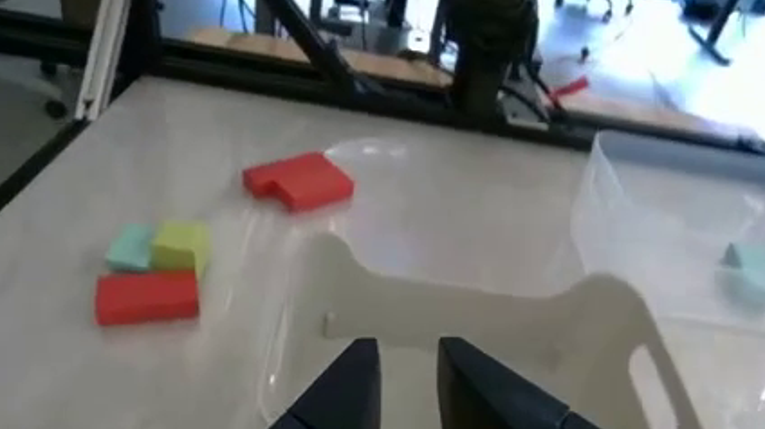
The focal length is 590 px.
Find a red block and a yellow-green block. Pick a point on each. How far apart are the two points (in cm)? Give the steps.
Red block: at (138, 298), depth ≈ 35.8 cm
Yellow-green block: at (181, 246), depth ≈ 37.9 cm
Gap in the image plane ≈ 3.8 cm
Depth gap = 37.9 - 35.8 = 2.1 cm
Total distance = √(gap in the image plane² + depth gap²) = √(3.8² + 2.1²) = 4.3 cm
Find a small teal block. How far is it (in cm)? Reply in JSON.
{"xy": [751, 276], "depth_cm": 46.5}
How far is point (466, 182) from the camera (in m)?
0.55
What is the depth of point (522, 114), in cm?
64.3
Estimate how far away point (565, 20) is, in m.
3.77
